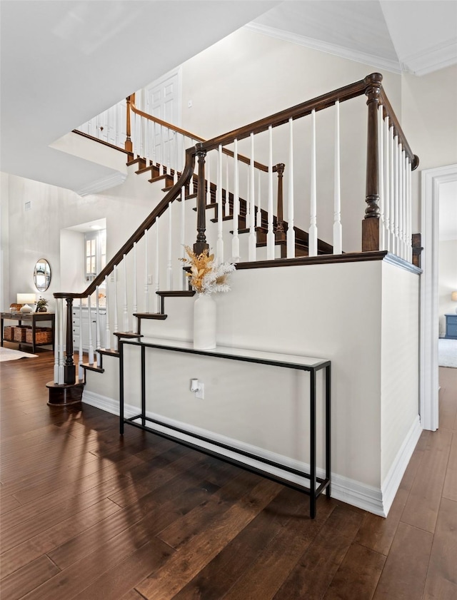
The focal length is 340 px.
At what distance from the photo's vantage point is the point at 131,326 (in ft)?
12.2

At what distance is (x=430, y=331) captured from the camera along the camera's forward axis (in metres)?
2.93

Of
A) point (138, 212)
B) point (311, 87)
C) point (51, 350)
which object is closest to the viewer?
point (311, 87)

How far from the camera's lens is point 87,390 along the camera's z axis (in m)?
3.60

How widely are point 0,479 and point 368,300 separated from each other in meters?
2.40

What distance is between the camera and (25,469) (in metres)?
2.21

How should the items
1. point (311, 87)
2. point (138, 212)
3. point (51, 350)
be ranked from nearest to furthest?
point (311, 87), point (138, 212), point (51, 350)

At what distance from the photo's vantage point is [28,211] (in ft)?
25.3

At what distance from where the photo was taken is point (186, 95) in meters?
5.65

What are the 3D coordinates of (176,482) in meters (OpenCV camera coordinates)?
(-0.31, 1.09, 2.04)

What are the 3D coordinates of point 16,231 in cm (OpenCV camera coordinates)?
(-507, -164, 818)

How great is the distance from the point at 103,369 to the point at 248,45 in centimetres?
475

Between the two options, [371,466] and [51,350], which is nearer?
[371,466]

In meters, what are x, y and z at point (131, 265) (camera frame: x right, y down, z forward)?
(-1.40, -0.49, 4.92)

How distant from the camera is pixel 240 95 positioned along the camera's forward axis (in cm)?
486

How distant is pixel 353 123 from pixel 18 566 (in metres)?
4.44

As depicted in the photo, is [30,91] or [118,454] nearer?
[118,454]

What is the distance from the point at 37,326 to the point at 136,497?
21.7 ft

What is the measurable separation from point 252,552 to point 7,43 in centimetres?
338

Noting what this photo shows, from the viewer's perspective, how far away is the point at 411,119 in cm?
297

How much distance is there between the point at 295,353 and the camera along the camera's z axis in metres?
2.06

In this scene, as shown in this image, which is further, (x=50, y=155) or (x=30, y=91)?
(x=50, y=155)

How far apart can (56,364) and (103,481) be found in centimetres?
189
